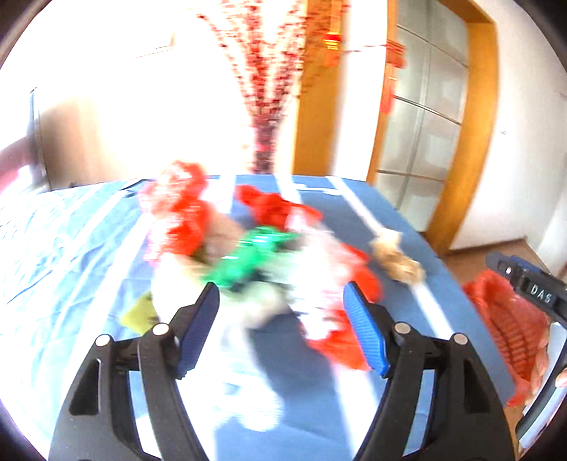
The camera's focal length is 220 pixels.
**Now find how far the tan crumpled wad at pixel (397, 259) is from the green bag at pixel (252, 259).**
It's about 0.191 m.

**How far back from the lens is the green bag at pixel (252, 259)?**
0.187 m, roughly.

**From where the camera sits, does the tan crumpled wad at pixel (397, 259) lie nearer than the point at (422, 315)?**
No.

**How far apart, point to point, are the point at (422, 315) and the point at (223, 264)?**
About 0.231 m.

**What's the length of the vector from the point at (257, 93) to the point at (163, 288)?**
~0.478 m

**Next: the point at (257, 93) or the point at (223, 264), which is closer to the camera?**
It's the point at (223, 264).

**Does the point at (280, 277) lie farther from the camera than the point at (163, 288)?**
Yes.

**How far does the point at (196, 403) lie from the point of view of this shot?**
That's 0.121 m.

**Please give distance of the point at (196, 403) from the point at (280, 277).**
Estimated: 0.135 m.

